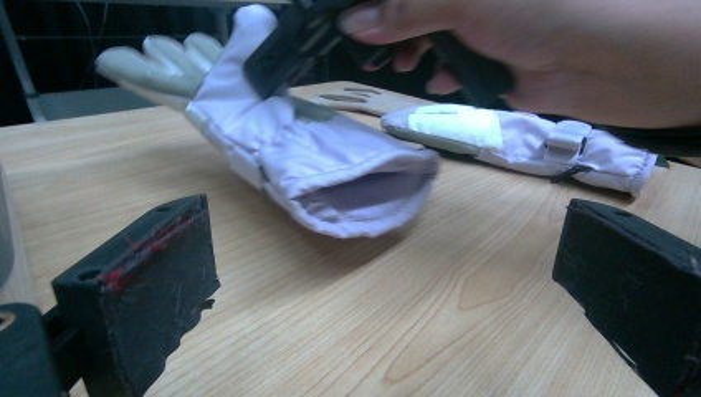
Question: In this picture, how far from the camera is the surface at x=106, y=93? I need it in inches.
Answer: 53.5 in

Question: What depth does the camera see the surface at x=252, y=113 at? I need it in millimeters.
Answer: 221 mm

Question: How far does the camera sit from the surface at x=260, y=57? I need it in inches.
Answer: 8.1 in

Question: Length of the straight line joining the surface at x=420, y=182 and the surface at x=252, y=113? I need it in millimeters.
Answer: 113 mm

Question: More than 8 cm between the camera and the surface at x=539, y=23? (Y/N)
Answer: Y

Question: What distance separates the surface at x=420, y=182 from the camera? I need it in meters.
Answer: 0.220 m

